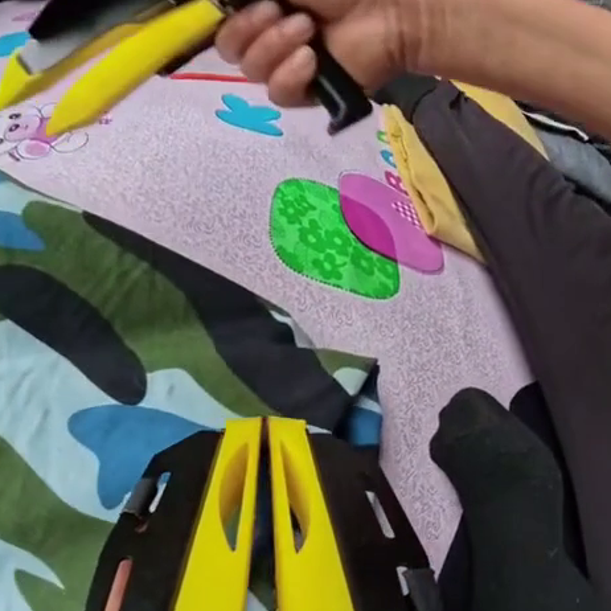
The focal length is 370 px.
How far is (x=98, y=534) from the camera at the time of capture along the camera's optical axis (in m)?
0.131

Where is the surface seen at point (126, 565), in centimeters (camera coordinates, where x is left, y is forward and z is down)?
(3.7, 5.8, 5.2)

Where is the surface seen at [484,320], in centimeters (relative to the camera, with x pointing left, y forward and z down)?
(-20.3, 40.8, 0.7)

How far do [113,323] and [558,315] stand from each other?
0.382 metres

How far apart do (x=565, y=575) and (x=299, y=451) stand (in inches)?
9.65

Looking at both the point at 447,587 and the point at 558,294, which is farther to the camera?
the point at 558,294

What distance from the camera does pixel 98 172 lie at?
11.82 inches

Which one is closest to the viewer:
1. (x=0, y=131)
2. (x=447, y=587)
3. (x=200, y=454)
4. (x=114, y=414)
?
(x=200, y=454)

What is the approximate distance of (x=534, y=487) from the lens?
206 millimetres

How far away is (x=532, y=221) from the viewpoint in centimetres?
37.7

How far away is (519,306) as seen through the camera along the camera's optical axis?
38.0 cm

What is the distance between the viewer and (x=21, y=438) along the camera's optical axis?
0.458 ft

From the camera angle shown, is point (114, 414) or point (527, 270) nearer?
point (114, 414)

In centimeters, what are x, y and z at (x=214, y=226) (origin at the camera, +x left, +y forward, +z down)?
(7.3, 31.1, -6.8)

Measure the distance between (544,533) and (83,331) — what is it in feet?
1.037

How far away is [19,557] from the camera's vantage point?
0.358 feet

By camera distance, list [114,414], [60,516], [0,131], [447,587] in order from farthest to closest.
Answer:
[0,131]
[447,587]
[114,414]
[60,516]

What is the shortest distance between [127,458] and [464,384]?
300 mm

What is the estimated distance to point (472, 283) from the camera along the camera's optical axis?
43.7 cm

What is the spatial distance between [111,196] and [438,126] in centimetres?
44.4

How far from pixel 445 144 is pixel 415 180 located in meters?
0.080

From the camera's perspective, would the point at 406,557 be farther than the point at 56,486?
No

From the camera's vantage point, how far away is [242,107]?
452 mm
